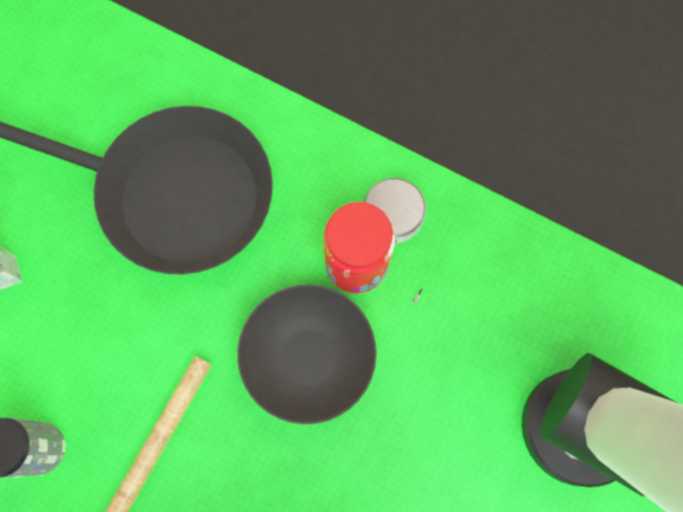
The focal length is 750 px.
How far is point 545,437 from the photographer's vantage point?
0.82 meters

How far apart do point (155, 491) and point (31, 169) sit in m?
0.48

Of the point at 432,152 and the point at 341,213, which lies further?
the point at 432,152

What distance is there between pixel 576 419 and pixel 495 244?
0.30 m

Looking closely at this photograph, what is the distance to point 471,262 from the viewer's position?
1012 mm

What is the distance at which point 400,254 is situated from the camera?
3.329 feet

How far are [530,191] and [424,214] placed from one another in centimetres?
106.1

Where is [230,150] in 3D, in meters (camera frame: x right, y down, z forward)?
(-0.157, -0.149, 1.050)

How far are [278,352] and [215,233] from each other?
186 millimetres

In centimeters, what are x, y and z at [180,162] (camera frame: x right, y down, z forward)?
(-22.7, -13.1, 104.5)

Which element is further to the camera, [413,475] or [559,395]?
[413,475]

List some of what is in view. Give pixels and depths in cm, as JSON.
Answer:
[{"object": "pan", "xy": [171, 186], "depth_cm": 103.5}, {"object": "bowl", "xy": [306, 354], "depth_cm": 97.5}, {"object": "can", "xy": [399, 206], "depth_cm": 99.6}]

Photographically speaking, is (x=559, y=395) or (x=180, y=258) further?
(x=180, y=258)

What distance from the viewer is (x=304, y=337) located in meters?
0.98

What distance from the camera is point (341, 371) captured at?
3.174 ft

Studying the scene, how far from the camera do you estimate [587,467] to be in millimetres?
909

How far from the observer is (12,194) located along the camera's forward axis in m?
1.04

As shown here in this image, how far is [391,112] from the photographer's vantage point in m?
2.04
